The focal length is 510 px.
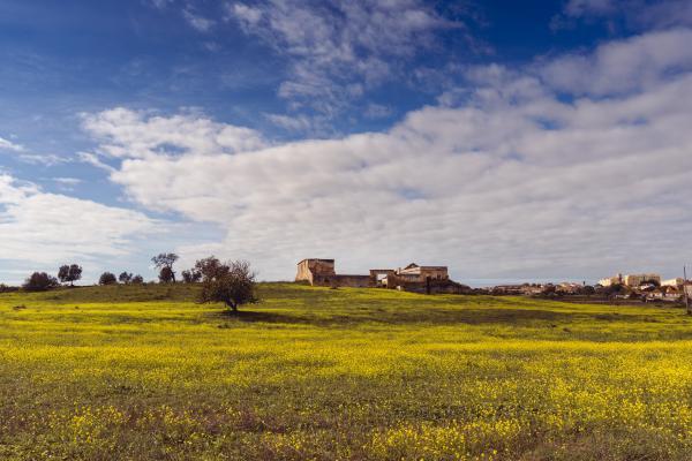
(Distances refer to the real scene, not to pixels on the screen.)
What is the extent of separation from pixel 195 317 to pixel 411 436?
44070mm

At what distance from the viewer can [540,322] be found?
191 feet

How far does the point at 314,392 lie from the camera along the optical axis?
1917cm

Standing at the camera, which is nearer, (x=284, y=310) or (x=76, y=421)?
(x=76, y=421)

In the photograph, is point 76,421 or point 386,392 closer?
point 76,421

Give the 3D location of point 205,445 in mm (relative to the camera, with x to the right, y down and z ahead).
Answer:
(-3652, 5606, 13398)

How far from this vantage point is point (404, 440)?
44.7 feet

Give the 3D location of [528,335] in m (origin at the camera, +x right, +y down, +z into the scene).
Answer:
(16.15, 9.32, 45.41)

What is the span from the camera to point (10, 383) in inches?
794

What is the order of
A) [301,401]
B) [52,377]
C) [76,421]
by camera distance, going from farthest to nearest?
[52,377], [301,401], [76,421]

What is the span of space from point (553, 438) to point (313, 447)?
21.8 feet

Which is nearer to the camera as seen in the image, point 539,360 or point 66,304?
point 539,360

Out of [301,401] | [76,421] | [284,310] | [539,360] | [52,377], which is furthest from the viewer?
[284,310]

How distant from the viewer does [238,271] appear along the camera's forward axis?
206 feet

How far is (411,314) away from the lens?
64.2 metres

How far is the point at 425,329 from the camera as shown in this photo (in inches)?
1975

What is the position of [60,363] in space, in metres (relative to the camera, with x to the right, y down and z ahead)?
(-13.86, 6.47, 24.97)

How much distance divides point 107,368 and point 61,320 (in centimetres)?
3255

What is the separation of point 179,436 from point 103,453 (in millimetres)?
1988

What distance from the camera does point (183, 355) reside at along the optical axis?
28250 millimetres

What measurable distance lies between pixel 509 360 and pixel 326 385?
1246 centimetres

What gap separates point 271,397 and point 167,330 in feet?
95.0

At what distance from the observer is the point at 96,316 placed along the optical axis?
54.1 metres
